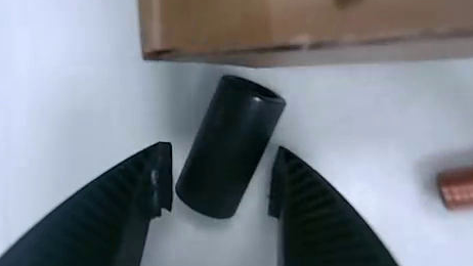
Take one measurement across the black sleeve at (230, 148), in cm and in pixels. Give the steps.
Actual size ≈ 1.8 cm
Opposite edges: (196, 133), (258, 162)
Size in pixels = sqrt((258 - 196)^2 + (162 - 133)^2) = 68 px
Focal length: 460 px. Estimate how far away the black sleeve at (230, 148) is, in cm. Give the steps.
Depth = focal length * actual size / size in pixels = 460 * 1.8 / 68 = 12.2 cm
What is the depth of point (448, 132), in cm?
10.5
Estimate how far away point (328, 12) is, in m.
0.114
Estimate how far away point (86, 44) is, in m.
0.161
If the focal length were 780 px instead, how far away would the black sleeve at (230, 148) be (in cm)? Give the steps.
Depth = focal length * actual size / size in pixels = 780 * 1.8 / 68 = 20.6 cm
